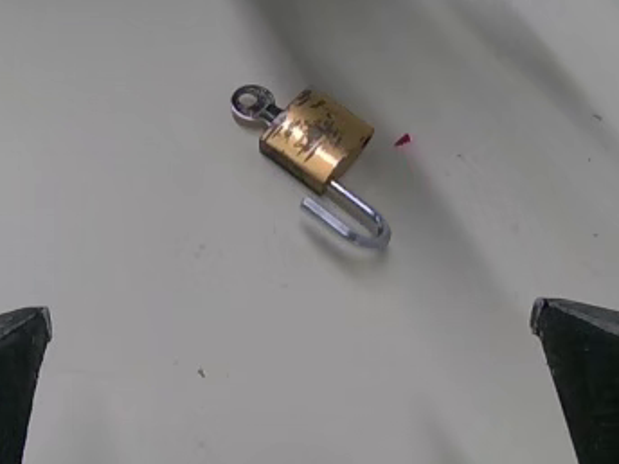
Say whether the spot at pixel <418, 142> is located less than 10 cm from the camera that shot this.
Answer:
nope
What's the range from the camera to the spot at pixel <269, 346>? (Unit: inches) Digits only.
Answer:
6.8
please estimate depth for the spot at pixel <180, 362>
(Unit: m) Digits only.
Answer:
0.165
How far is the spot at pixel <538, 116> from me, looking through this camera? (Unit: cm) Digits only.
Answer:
24.0
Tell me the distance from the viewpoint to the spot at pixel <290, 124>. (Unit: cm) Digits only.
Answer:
20.5
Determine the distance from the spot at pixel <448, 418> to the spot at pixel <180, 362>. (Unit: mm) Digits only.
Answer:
66
